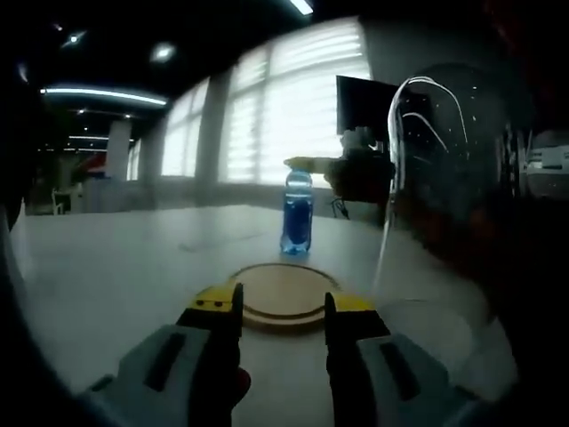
Which of these is closer to the viewer: pixel [172, 205] or pixel [141, 308]? pixel [141, 308]
Check if pixel [226, 282] is closer to camera than pixel [310, 205]. yes
In terms of distance to the camera, which is greater: pixel [225, 177] or pixel [346, 275]? pixel [225, 177]
How far is pixel [364, 248] from me, looking through this camera? 46.2 cm
Estimate the true distance between pixel [172, 205] and pixel [364, 248]. 206.1 cm
How far is pixel [310, 205] away from pixel [346, 275]? 16.9 cm
